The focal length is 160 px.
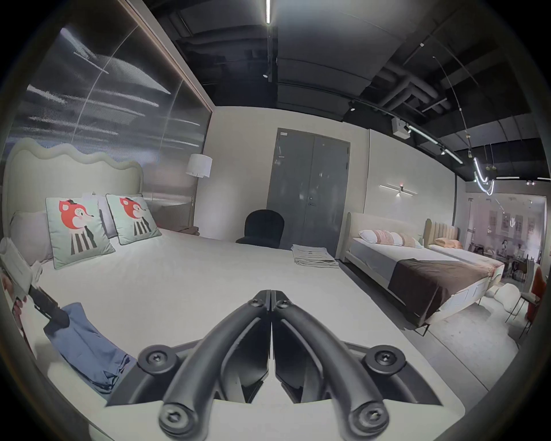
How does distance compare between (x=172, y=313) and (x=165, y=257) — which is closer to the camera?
(x=172, y=313)

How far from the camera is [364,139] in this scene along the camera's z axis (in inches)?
109.05

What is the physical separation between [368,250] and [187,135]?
327.4 cm

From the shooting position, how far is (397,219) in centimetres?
289.1

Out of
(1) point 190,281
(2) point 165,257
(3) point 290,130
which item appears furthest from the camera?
(3) point 290,130

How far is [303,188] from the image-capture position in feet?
9.392

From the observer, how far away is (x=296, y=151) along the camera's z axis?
9.145ft

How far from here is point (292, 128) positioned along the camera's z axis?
2737mm

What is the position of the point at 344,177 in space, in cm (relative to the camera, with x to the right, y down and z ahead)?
(130.2, -84.0, 284.8)

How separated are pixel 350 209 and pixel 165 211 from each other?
3.128 m

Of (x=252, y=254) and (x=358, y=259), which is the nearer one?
(x=252, y=254)

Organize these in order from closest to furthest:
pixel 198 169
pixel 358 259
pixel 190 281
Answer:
pixel 190 281 < pixel 198 169 < pixel 358 259

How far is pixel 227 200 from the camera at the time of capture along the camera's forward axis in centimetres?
281.6

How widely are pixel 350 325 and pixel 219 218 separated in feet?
8.936

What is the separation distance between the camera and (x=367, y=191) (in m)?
2.841

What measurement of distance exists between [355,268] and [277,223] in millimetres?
1515

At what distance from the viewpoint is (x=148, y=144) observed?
135.1 centimetres

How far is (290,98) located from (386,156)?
2.267 meters

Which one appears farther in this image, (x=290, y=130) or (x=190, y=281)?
(x=290, y=130)

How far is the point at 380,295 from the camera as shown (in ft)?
5.109

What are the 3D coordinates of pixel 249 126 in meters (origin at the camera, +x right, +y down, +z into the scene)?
(-0.489, -1.785, 2.717)

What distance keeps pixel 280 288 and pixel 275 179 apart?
238.6 cm

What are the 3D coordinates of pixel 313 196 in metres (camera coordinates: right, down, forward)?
(0.693, -0.445, 2.882)
